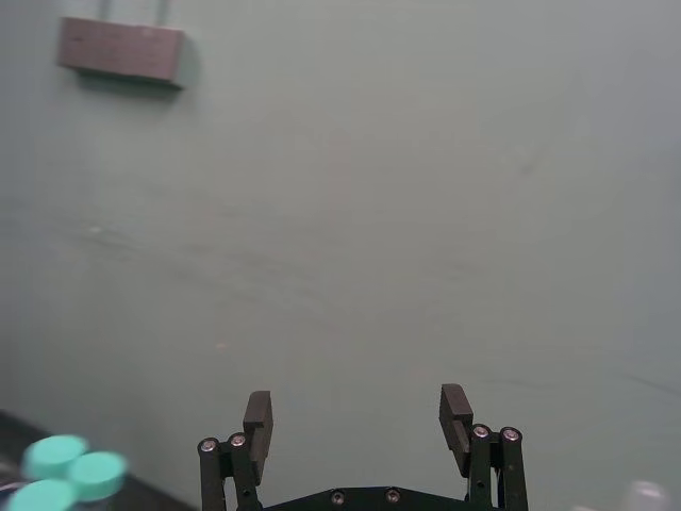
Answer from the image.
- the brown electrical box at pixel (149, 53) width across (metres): 0.093
